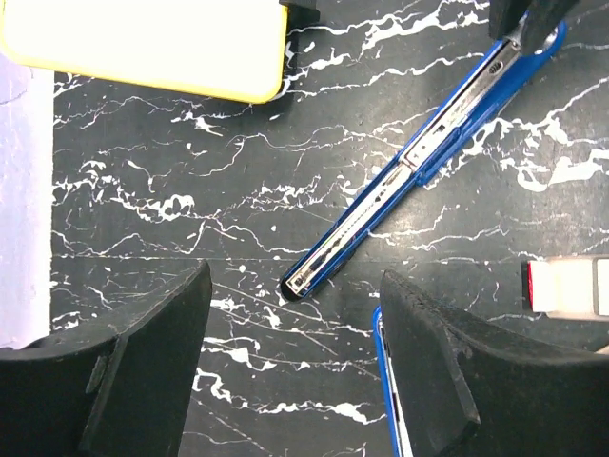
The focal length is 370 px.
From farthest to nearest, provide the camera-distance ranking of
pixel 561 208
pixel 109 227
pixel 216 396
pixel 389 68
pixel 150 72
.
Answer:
pixel 109 227, pixel 216 396, pixel 389 68, pixel 150 72, pixel 561 208

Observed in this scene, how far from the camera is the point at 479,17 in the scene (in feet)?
0.945

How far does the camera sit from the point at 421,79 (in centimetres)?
30.1

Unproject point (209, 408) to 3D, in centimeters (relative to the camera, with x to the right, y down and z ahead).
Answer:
(-8.4, 17.1, 35.7)

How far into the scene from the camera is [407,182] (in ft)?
0.926

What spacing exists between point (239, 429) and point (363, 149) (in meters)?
0.278

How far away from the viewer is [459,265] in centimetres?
28.7

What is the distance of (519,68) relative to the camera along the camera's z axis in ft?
0.858

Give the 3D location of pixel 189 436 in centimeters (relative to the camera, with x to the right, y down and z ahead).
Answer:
(-10.6, 20.2, 36.3)

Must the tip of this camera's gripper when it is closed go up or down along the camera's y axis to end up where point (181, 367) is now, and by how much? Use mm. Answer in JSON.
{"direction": "down", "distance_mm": 23}

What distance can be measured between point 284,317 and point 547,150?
24.5 centimetres

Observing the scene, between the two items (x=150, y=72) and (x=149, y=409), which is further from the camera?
(x=150, y=72)

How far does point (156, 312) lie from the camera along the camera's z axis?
0.096 meters

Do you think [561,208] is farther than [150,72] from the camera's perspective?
No

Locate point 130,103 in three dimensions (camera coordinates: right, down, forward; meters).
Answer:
(-0.182, -0.139, 0.404)

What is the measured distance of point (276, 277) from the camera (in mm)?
339

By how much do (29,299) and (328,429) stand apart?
37.1 cm

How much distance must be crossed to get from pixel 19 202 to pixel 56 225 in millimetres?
47

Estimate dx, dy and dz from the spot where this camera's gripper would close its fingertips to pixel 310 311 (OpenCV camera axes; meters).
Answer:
(0.013, 0.051, 0.177)

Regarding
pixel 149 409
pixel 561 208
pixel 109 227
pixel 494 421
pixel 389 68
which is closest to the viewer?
pixel 494 421

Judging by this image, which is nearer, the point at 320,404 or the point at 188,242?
the point at 320,404

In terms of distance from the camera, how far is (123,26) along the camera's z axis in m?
0.285

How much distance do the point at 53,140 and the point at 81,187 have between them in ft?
0.246

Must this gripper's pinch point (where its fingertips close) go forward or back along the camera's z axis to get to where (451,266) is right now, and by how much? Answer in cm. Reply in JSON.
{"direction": "forward", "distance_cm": 13.9}

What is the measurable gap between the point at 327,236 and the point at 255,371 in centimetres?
14.4

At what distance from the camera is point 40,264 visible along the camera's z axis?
43.8cm

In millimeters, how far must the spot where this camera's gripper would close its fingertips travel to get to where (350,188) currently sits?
184
